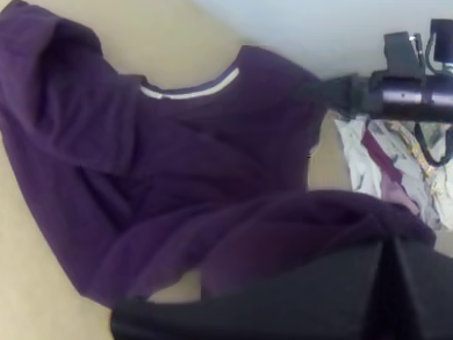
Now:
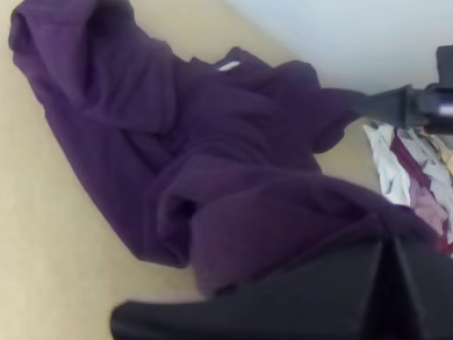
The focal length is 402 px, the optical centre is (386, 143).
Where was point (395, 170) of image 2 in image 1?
[366, 164]
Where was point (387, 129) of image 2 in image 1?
[358, 123]
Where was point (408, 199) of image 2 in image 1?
[379, 193]
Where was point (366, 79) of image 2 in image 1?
[338, 70]
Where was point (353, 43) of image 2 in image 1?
[324, 35]
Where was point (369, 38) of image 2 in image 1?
[341, 30]
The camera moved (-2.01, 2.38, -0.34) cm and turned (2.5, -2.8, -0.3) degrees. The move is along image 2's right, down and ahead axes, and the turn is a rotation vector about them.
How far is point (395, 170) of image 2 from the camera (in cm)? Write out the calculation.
Match in image 1: (366, 164)
Lens distortion: small
With the camera's turn undone = (366, 164) rotated by (-2.5, 2.8, 0.3) degrees = (385, 182)
Parallax in y = 182 - 170 = 12 px
Pixels from centre = 182 - 143 = 39 px
Depth = (focal length × move down - pixels from centre × move ahead) / parallax = (402 × 2.38 - 39 × (-0.34)) / 12 = (956.76 - (-13.26)) / 12 = 970.02 / 12 = 80.8 cm
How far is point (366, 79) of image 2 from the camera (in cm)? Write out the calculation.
Match in image 1: (338, 70)
Lens distortion: small
With the camera's turn undone = (338, 70) rotated by (-2.5, 2.8, 0.3) degrees = (358, 88)
Parallax in y = 88 - 79 = 9 px, too small to triangulate
Estimated depth ≈ 104.9 cm
